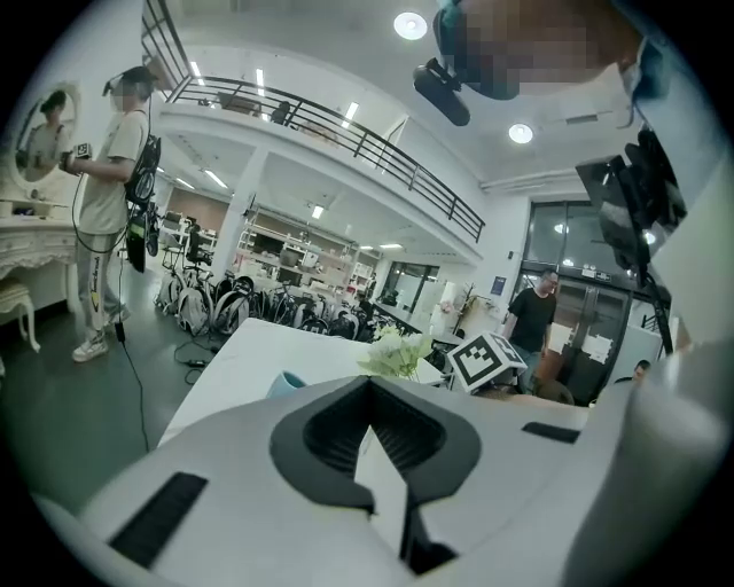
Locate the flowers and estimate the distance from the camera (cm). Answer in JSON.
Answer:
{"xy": [397, 353], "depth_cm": 33.3}

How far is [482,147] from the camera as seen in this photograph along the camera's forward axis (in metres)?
3.214

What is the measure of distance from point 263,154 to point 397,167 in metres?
2.383

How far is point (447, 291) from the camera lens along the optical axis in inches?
168.74

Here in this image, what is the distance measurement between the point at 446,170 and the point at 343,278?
3559 mm

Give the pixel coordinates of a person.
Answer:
[109, 206]

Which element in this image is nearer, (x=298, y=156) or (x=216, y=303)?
(x=216, y=303)

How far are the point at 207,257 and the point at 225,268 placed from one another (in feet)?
6.647

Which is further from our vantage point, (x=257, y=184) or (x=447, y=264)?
(x=447, y=264)

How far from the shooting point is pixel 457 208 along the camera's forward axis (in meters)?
3.673

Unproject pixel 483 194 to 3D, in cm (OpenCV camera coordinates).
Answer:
(328.5, -282.1, 398.2)

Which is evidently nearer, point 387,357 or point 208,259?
point 387,357

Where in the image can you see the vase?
(286,383)

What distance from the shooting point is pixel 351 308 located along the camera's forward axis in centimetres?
296.4

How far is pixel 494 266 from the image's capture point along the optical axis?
12.054 ft

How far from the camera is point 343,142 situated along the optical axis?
2.576 m

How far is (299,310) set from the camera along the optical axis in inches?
76.76

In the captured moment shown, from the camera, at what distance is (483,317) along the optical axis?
142.58 inches

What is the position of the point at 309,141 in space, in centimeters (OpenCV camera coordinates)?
(-88.0, -231.6, 206.3)

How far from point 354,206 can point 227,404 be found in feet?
12.923
